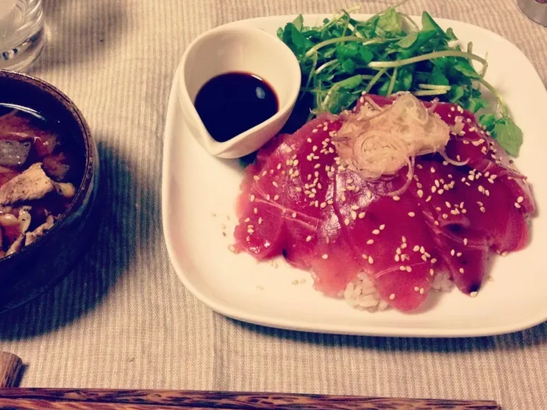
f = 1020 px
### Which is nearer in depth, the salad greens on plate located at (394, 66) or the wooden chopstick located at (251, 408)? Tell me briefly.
I'd say the wooden chopstick.

